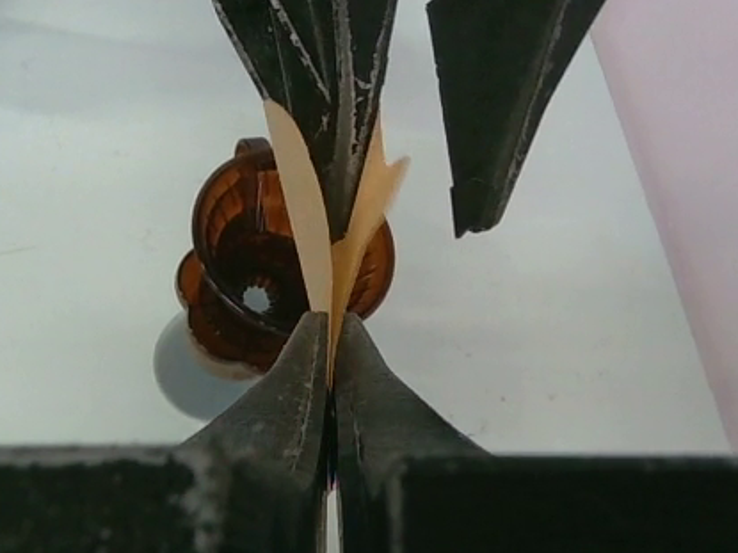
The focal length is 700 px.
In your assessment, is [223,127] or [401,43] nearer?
[223,127]

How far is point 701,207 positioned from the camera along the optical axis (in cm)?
73.3

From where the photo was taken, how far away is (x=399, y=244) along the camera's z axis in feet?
2.07

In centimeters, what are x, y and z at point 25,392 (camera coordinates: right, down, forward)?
(-23.0, 7.7, 45.6)

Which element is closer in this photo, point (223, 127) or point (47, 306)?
point (47, 306)

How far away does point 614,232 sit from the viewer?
2.458ft

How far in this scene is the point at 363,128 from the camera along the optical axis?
0.16 meters

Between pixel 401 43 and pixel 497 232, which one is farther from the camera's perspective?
pixel 401 43

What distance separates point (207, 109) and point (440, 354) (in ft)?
0.98

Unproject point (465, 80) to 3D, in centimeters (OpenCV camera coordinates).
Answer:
(2.8, -5.8, 20.6)

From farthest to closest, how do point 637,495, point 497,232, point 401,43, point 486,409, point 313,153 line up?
point 401,43
point 497,232
point 486,409
point 313,153
point 637,495

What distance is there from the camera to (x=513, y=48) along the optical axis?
18.8cm

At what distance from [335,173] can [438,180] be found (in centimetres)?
52.6

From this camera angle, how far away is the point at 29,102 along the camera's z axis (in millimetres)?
547

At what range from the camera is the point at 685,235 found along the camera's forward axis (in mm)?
749

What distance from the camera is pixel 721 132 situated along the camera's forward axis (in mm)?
718

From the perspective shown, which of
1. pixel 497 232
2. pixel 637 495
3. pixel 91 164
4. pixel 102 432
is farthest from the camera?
pixel 497 232

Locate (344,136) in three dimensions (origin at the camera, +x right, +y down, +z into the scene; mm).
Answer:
(-6, -34, 166)

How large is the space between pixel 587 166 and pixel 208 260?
0.56 meters

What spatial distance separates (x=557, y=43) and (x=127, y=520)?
17.4 centimetres

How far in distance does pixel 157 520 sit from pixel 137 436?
47.5cm

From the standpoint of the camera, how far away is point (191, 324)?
14.94 inches

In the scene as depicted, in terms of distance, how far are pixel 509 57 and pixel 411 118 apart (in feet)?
1.72
